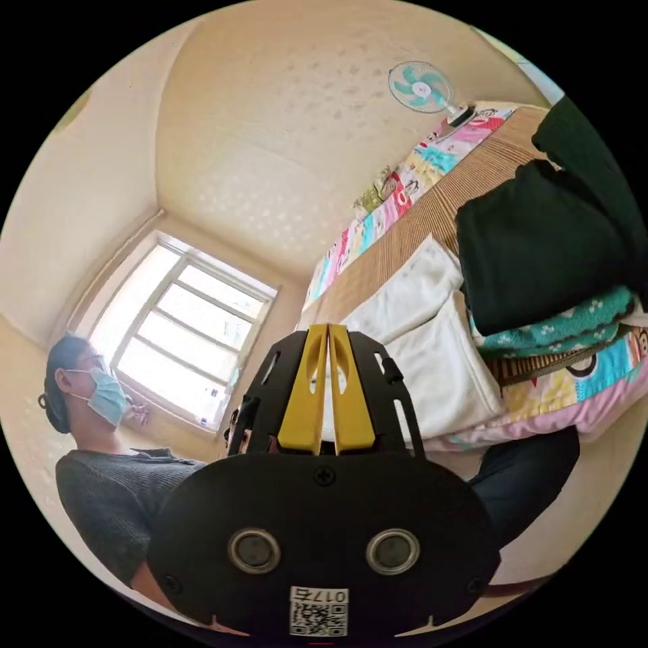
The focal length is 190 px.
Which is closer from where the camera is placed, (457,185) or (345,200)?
(457,185)

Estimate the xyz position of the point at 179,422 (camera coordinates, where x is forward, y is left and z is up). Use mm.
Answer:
(1505, 1486, -973)

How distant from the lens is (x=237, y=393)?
74.75 inches

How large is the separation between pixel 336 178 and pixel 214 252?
1816 mm

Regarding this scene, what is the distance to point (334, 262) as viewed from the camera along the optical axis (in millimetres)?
1653

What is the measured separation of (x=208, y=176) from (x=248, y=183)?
1.701ft

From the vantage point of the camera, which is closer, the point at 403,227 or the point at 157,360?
the point at 403,227

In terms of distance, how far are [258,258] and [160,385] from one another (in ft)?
6.678

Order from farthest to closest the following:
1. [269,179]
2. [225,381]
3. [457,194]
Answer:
[225,381], [269,179], [457,194]

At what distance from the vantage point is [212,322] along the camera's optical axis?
2.160 m

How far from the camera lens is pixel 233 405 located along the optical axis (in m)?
1.859

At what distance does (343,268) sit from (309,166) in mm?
1010

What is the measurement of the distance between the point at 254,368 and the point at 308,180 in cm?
199.8

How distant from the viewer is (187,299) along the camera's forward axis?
208.7 cm

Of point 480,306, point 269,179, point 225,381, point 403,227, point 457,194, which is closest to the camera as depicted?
point 480,306

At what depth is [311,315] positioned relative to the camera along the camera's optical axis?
1.551 metres

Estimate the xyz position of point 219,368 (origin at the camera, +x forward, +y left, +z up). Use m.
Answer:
(2.024, 1.219, -0.456)

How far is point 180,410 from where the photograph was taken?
162.8 cm

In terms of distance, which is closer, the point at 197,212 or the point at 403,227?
the point at 403,227

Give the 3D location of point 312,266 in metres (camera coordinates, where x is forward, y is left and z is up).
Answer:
(2.350, 0.127, 0.801)

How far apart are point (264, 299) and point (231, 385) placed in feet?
4.086

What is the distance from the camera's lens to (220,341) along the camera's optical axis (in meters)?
2.132

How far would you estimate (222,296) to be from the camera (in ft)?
7.642
